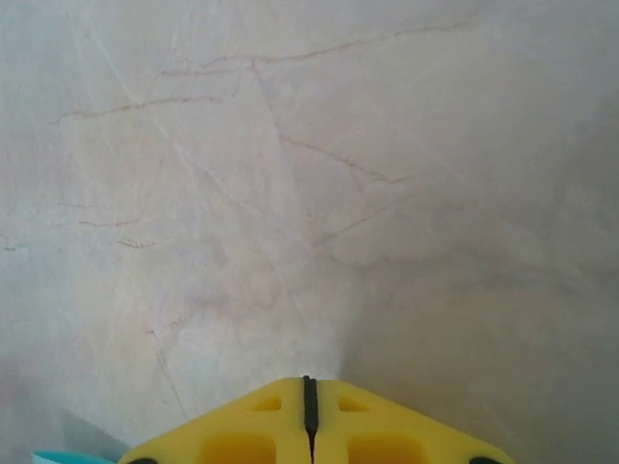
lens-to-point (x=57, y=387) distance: 6.5 inches
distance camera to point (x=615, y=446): 2.8 inches
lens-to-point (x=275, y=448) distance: 2.7 inches
